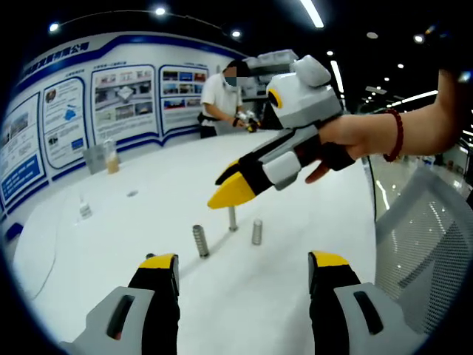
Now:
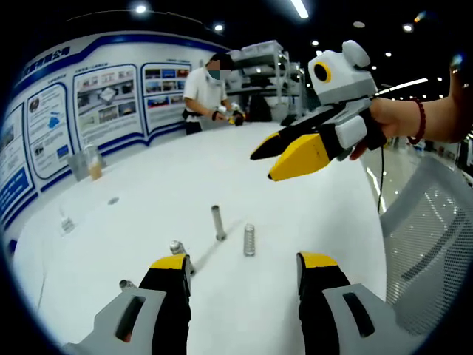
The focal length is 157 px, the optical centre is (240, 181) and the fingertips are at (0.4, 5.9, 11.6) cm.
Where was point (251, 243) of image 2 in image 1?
[259, 235]
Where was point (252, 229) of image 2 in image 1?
[260, 224]
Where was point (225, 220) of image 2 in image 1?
[238, 214]
